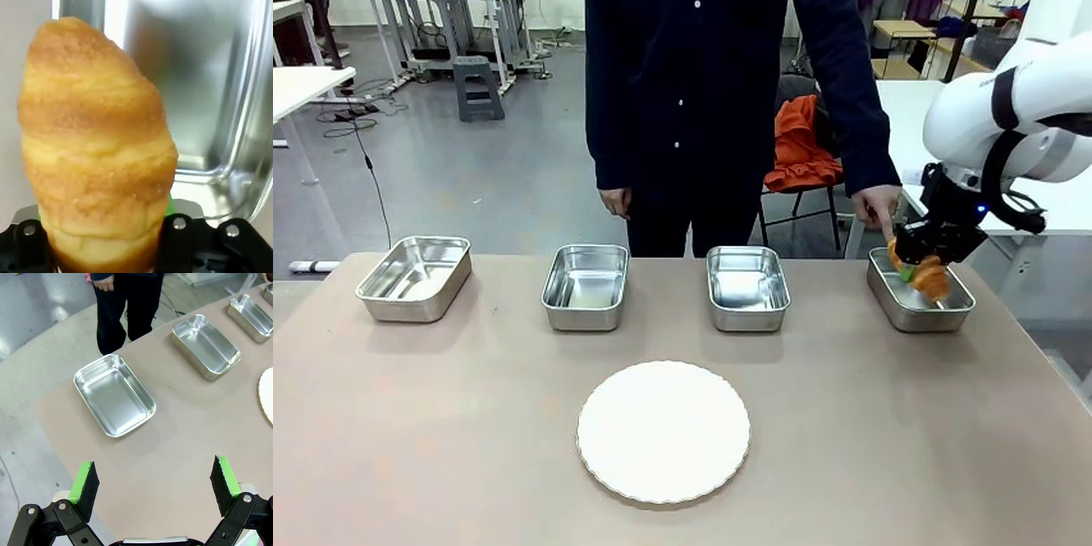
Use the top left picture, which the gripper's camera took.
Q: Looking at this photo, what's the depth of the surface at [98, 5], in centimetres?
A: about 17.7 cm
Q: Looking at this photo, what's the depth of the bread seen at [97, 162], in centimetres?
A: about 9.0 cm
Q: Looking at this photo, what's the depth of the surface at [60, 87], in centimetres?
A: about 8.8 cm
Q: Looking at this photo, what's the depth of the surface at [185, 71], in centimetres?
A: about 20.0 cm
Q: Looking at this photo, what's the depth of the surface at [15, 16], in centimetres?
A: about 18.6 cm
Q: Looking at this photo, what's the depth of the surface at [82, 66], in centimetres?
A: about 8.9 cm
